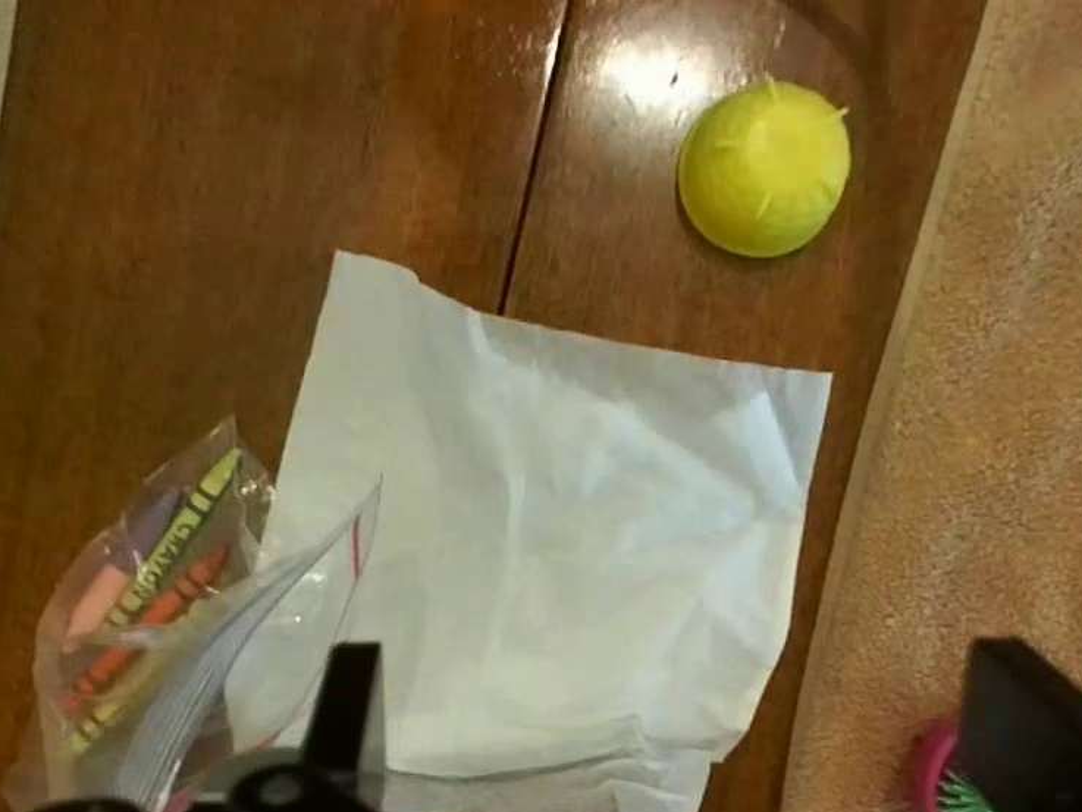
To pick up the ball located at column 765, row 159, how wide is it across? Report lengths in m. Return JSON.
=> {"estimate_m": 0.055}
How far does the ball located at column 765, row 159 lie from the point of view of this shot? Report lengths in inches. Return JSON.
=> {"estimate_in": 13.8}
